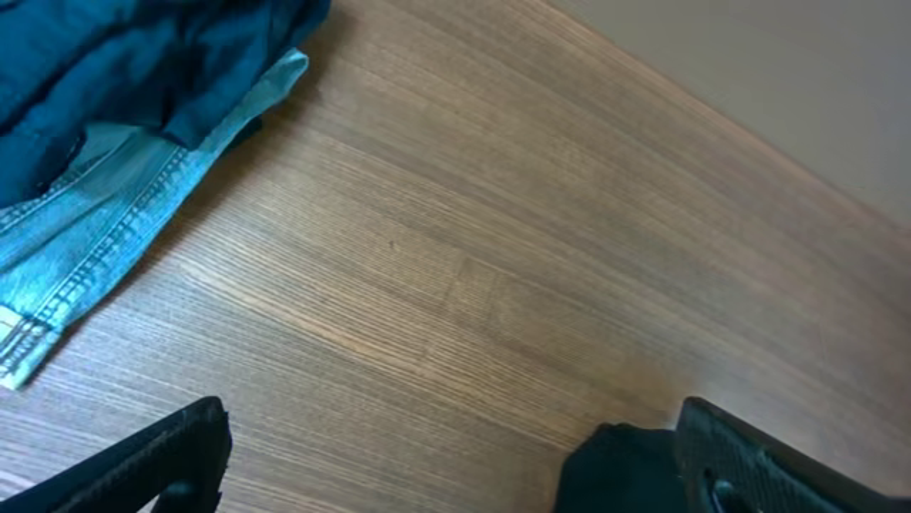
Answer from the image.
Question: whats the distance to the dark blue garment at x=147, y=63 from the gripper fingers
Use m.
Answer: About 0.235 m straight-line.

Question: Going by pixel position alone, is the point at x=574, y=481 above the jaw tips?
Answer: No.

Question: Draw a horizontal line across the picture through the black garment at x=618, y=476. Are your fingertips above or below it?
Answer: In the picture, the fingertips are above the black garment at x=618, y=476.

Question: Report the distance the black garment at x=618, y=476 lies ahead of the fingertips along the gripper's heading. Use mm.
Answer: Something like 157 mm.

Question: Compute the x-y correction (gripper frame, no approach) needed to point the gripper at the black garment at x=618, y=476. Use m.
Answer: Move the gripper 0.117 m right and 0.214 m down.

